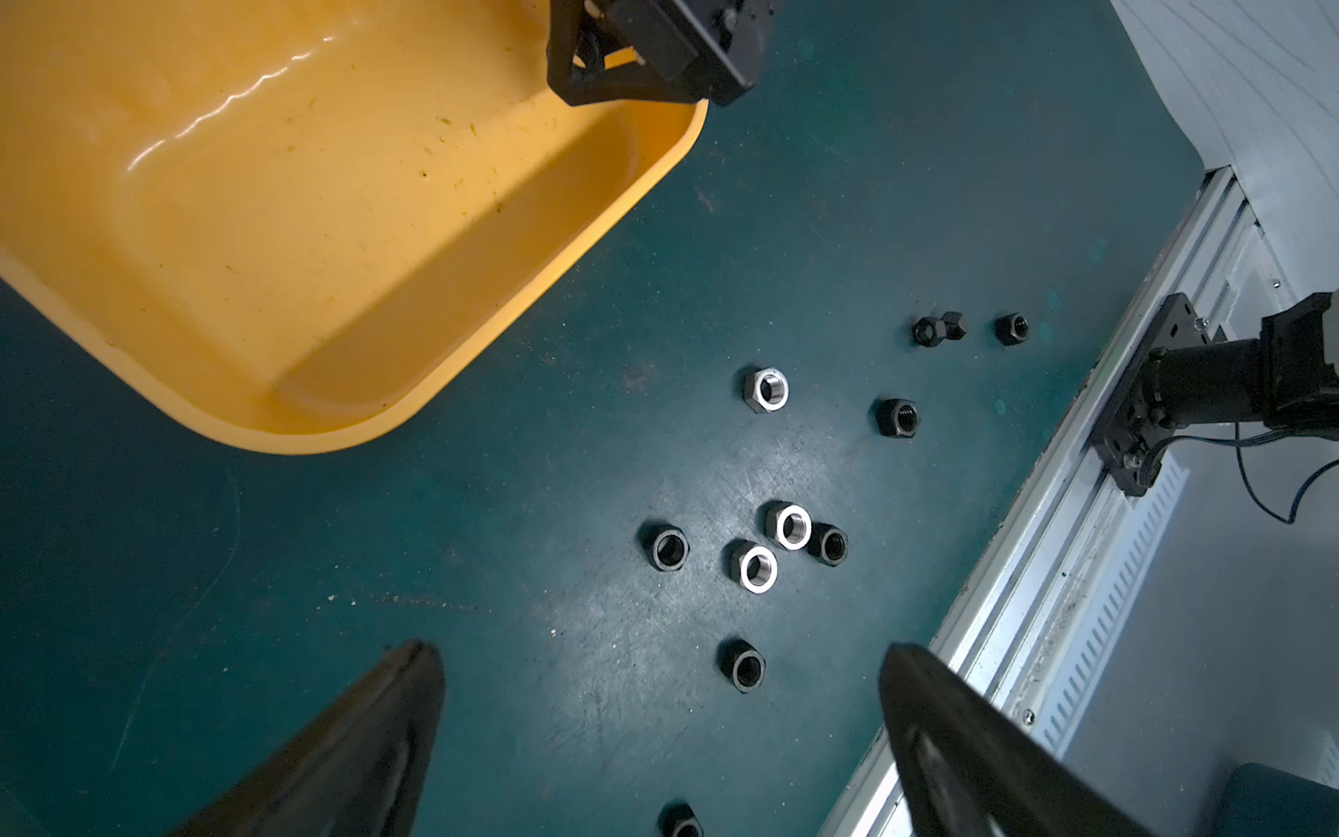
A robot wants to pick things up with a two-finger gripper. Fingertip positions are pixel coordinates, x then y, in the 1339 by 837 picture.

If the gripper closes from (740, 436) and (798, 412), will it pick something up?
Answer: No

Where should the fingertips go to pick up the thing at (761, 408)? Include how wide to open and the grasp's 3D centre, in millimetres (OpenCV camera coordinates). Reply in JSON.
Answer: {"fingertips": [[754, 354], [770, 432]], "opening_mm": 45, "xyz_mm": [60, -7, 282]}

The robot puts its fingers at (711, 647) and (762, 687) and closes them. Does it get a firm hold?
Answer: Yes

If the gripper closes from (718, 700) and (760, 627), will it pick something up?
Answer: Yes

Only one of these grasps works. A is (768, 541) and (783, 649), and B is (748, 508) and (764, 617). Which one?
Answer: B

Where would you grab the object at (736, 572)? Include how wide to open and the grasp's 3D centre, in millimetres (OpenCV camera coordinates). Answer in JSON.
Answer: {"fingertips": [[746, 504], [752, 625]], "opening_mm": 64, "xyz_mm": [50, 86, 269]}

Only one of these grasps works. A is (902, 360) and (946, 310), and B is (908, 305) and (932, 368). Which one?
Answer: B

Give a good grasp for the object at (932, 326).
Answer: [[902, 296], [944, 372]]

